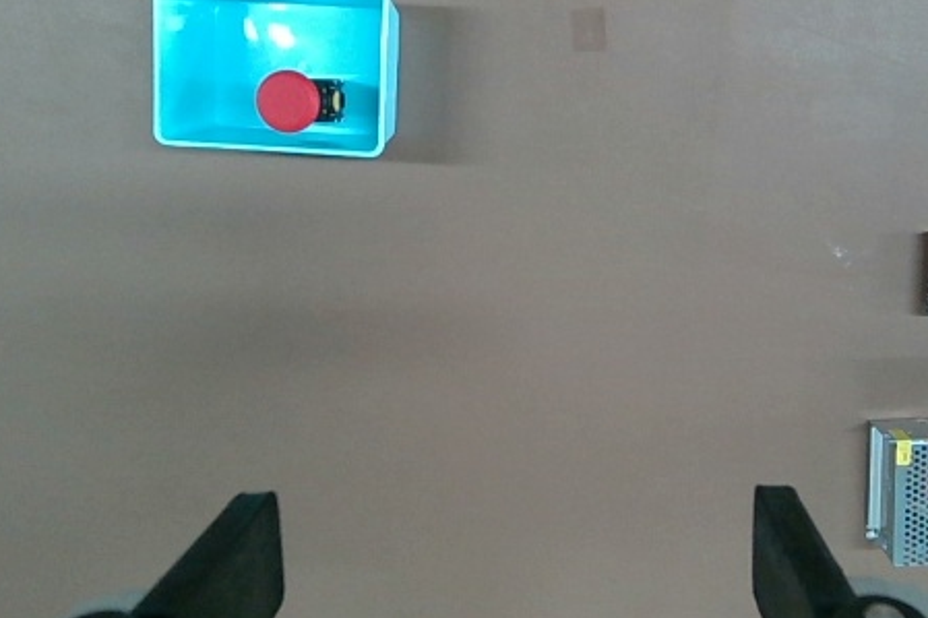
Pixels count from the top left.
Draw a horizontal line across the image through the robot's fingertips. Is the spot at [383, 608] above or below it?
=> The spot at [383, 608] appears below the robot's fingertips in the image.
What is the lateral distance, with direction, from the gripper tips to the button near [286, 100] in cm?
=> The arm's lateral step to align the jaws with the button near [286, 100] is 16.6 cm to the left.
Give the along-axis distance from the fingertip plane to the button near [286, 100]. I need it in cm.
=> Only counting the approach direction, the button near [286, 100] is forward of the fingertip plane by 33.5 cm.
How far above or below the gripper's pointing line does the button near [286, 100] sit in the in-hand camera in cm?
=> Viewed through the wrist-mounted camera, the button near [286, 100] is displaced vertically from the gripper's boresight by 9.8 cm up.
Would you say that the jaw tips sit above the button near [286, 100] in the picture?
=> No.
